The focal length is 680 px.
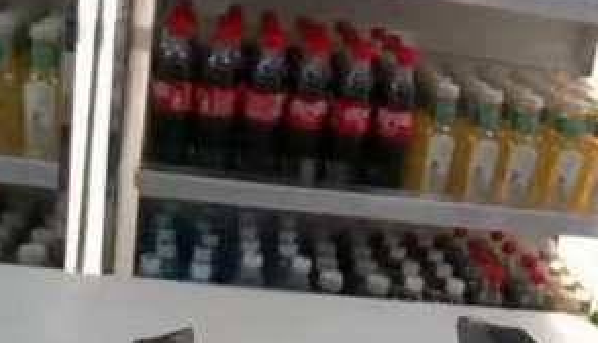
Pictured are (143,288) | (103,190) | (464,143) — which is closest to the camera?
(143,288)

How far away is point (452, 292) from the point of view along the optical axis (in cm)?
114.7

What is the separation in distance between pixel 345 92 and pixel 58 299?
66.7cm

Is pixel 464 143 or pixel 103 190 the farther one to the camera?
pixel 464 143

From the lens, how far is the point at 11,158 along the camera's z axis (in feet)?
3.345

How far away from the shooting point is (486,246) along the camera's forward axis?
126.9 centimetres

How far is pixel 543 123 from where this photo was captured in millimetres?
1124

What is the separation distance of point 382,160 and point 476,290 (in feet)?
0.938

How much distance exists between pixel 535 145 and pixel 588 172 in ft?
0.360

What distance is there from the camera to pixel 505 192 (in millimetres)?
1128

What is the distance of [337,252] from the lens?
128.5 centimetres

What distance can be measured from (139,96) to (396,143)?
40.8 cm

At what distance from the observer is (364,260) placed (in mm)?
1234

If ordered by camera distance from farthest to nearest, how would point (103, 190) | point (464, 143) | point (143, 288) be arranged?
point (464, 143)
point (103, 190)
point (143, 288)

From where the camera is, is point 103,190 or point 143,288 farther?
point 103,190

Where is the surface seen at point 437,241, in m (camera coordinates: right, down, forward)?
(0.276, 0.141, 1.336)

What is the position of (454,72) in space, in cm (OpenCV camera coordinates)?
(28.1, -17.7, 122.4)

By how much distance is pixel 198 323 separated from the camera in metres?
0.480

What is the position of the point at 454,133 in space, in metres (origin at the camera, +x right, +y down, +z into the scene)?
(0.254, -0.061, 1.104)

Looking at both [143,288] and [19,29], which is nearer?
[143,288]

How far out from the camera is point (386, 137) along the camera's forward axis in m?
1.089

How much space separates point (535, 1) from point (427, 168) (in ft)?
1.018

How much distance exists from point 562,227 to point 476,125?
0.767 ft
